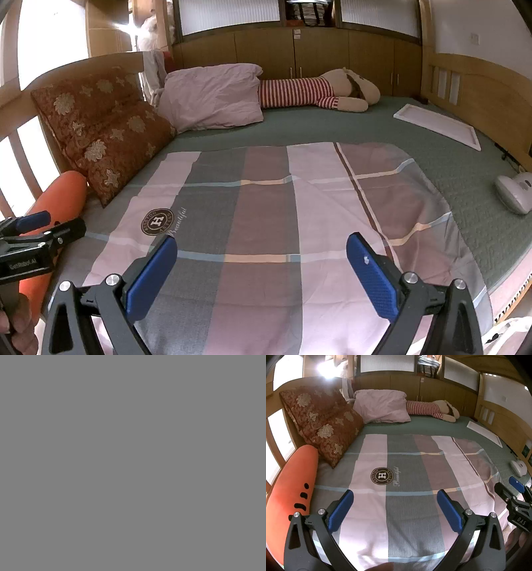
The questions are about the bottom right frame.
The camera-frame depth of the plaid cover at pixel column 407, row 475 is 14.6 inches.
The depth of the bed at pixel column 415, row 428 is 27.0 inches.
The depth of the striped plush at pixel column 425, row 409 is 35.3 inches.
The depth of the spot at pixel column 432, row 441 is 21.7 inches.
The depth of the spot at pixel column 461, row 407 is 45.5 inches.
